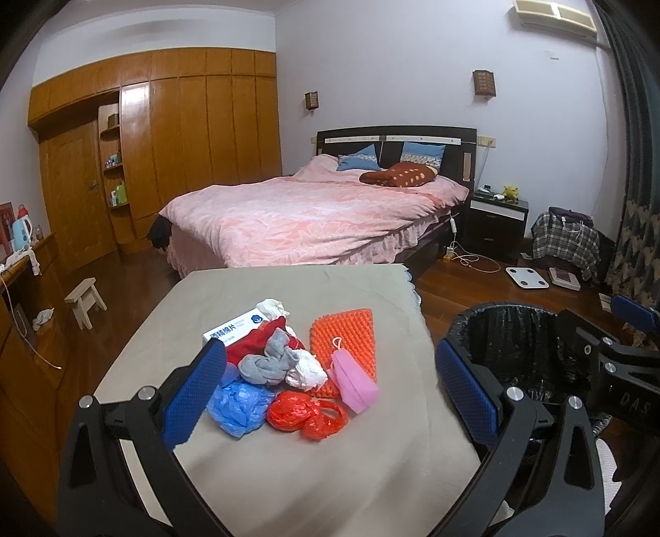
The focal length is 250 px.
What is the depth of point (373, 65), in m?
2.087
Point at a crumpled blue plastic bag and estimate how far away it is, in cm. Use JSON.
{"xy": [239, 407], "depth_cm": 23.9}
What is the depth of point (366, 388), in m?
0.268
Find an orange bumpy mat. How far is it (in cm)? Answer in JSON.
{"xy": [345, 341], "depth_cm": 36.6}
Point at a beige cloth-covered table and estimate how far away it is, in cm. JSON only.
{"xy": [289, 475], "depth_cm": 19.9}
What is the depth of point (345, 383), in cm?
27.8
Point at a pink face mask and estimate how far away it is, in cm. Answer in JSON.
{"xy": [355, 382], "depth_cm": 27.6}
